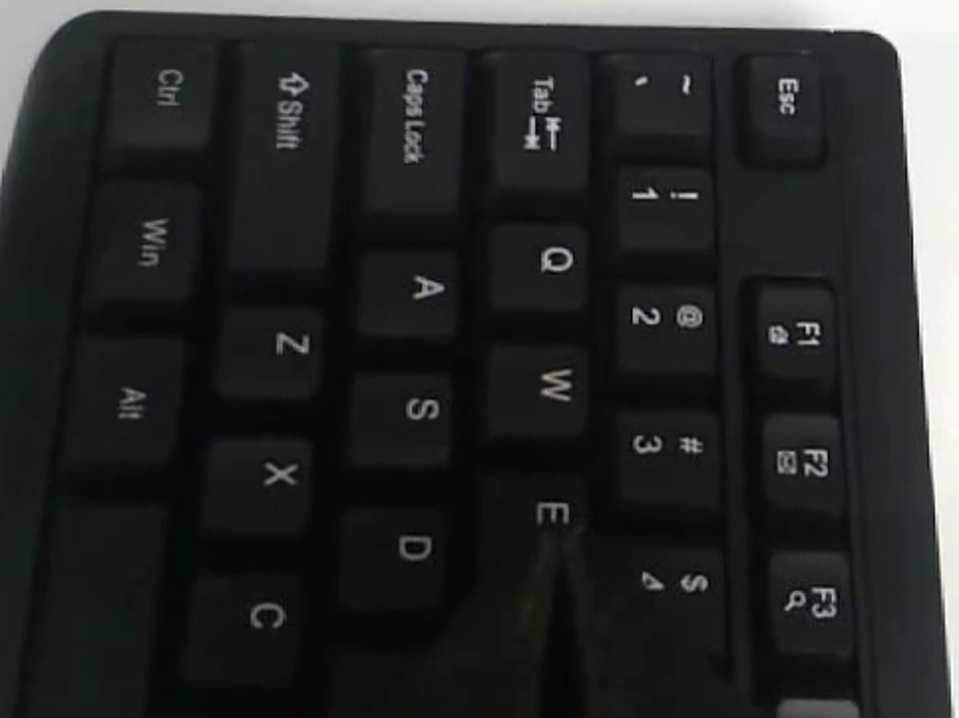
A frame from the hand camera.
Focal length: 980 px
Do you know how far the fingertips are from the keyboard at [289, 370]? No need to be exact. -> 0.06 metres.
